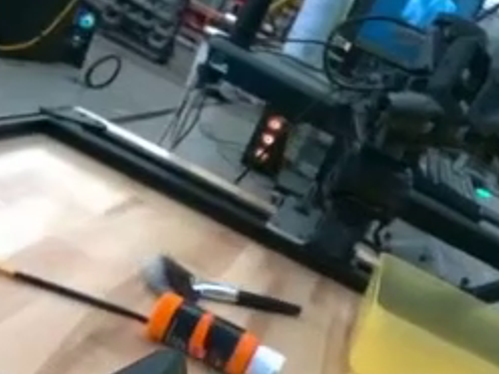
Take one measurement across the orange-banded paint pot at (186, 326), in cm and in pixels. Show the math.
Actual size ≈ 9.9 cm
Edges: (153, 311), (278, 372)
Size in pixels = √((278 − 153)² + (372 − 311)²) = 139 px
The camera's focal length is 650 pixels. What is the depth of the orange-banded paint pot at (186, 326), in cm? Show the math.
Depth = focal length × actual size / size in pixels = 650 × 9.9 / 139 = 46.3 cm
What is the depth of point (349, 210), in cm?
76.0
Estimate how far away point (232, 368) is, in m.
0.467
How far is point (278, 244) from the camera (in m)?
0.768
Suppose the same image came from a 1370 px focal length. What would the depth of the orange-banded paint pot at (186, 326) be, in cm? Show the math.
Depth = focal length × actual size / size in pixels = 1370 × 9.9 / 139 = 97.6 cm
